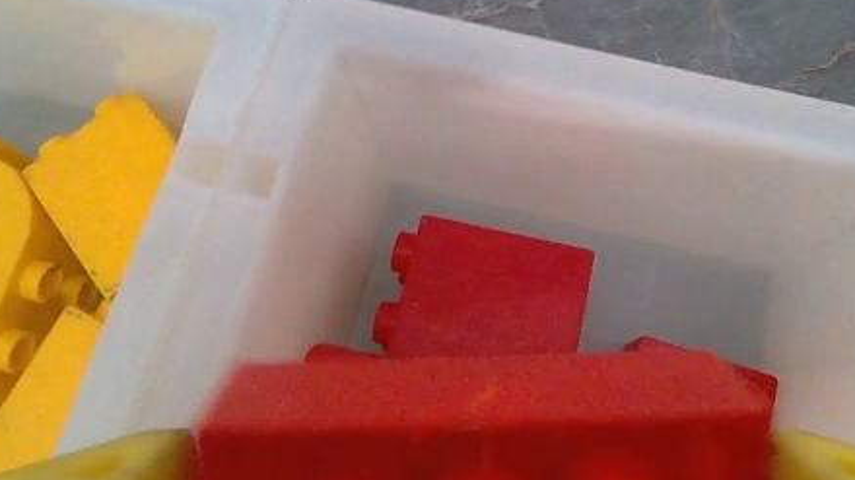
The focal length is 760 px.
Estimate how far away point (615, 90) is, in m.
0.126
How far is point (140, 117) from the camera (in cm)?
17.5
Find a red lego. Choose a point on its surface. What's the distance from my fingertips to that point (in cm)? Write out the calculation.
Where the fingertips would meet: at (479, 467), depth ≈ 9.3 cm
Red lego: at (488, 290), depth ≈ 16.0 cm
Ahead = object depth − fingertip depth = 16.0 − 9.3 = 6.7 cm
Right of the fingertips ≈ 0.2 cm
Down from the fingertips ≈ -1.2 cm
Straight-line distance = √(ahead² + right² + down²) = √(6.7² + 0.2² + (-1.2)²) = 6.8 cm
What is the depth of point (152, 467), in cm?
8.1
